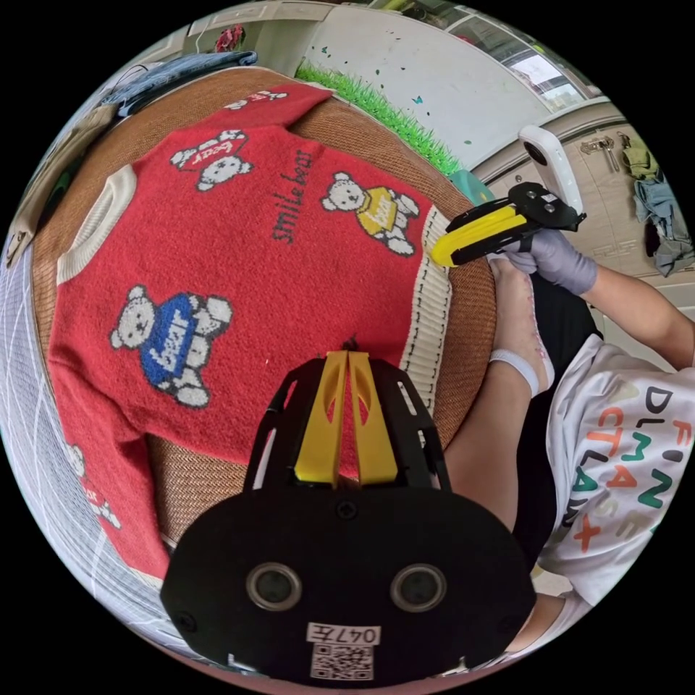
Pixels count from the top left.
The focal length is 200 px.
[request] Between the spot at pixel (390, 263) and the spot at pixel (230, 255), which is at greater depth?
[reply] the spot at pixel (390, 263)
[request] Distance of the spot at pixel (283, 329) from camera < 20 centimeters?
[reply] no
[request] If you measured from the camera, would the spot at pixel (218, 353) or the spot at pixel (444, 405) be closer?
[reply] the spot at pixel (218, 353)
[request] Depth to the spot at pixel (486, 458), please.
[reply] 30.9 centimeters
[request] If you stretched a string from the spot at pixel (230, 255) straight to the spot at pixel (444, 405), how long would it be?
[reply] 43.4 centimeters
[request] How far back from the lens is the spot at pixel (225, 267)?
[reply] 23.0 centimeters
